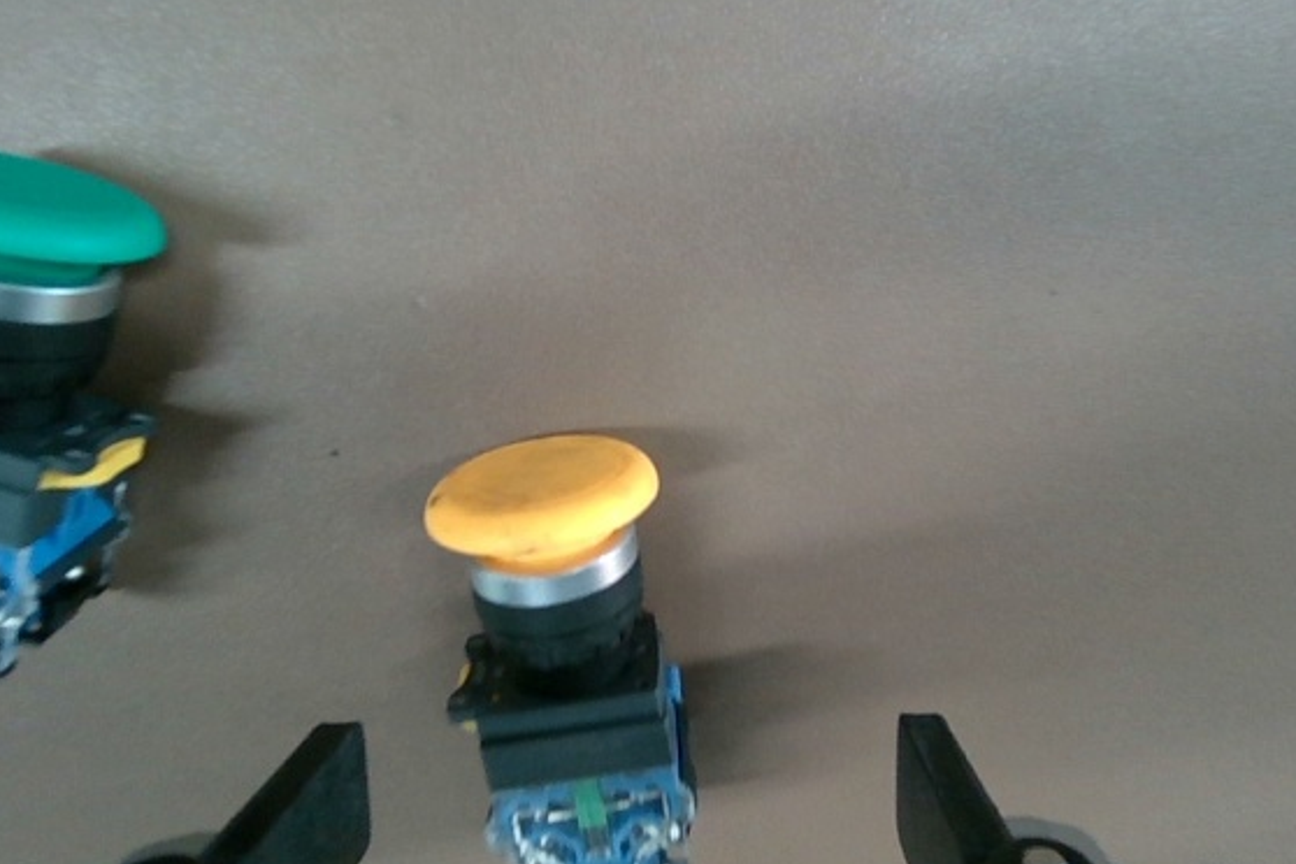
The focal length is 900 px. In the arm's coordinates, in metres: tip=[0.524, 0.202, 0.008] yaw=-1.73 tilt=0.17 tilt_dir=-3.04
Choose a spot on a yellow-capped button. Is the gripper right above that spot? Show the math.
Yellow-capped button: at (540, 505)
Spot straight below the gripper: (638, 738)
Gap right in the picture ≈ -0.014 m
Gap up in the picture ≈ 0.049 m
Picture right, in the arm's axes = (cos(yaw), sin(yaw)) = (cos(-1.73), sin(-1.73)) = (-0.159, -0.987)
Picture up, in the arm's axes = (-sin(yaw), cos(yaw)) = (0.987, -0.159)
Move = gap right × picture right + gap up × picture up = -0.014 × (-0.159, -0.987) + 0.049 × (0.987, -0.159) = (0.051, 0.006) m
Target = tip + move = (0.524, 0.202) + (0.051, 0.006) = (0.575, 0.208) m
Length of the move = √(0.051² + 0.006²) = 0.051 m
Lined up (within 0.02 m)? 0.051 ≥ 0.02, so no
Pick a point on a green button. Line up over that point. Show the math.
Green button: at (24, 219)
Spot straight below the gripper: (638, 738)
Gap right in the picture ≈ -0.085 m
Gap up in the picture ≈ 0.096 m
Picture right, in the arm's axes = (cos(yaw), sin(yaw)) = (cos(-1.73), sin(-1.73)) = (-0.159, -0.987)
Picture up, in the arm's axes = (-sin(yaw), cos(yaw)) = (0.987, -0.159)
Move = gap right × picture right + gap up × picture up = -0.085 × (-0.159, -0.987) + 0.096 × (0.987, -0.159) = (0.108, 0.069) m
Target = tip + move = (0.524, 0.202) + (0.108, 0.069) = (0.632, 0.271) m
Length of the move = √(0.108² + 0.069²) = 0.128 m
Lined up before moving (within 0.02 m)? 0.128 ≥ 0.02, so no
